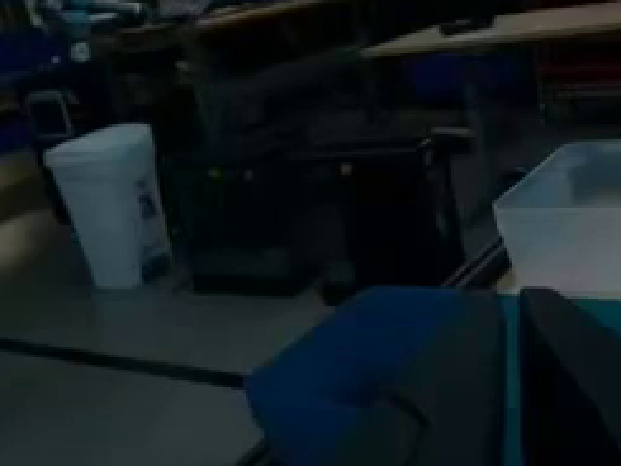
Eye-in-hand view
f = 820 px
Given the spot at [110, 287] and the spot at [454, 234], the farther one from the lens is the spot at [110, 287].
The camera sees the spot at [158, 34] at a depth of 3.86 meters.
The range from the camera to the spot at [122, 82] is 4.02 meters.
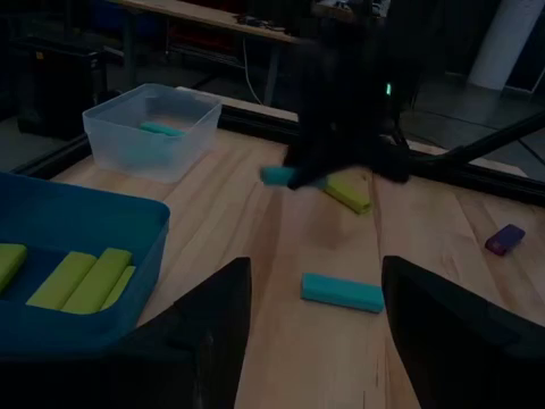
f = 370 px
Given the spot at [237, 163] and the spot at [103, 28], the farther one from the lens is the spot at [103, 28].
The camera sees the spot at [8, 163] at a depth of 1.92 meters.
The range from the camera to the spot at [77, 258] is 0.31 meters.
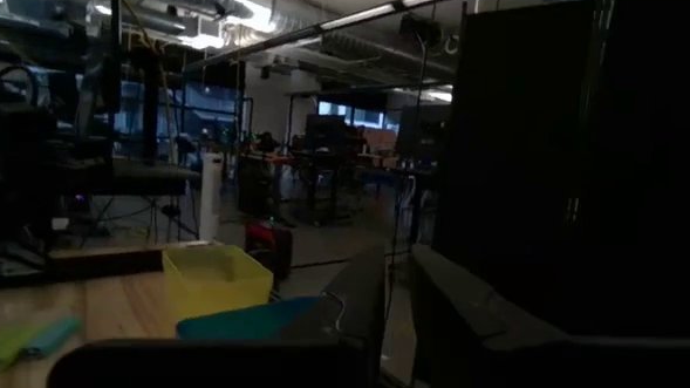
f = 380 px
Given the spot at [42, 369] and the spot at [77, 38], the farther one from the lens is the spot at [77, 38].
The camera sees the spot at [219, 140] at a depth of 4.72 meters.
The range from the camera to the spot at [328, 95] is 5.01 meters.
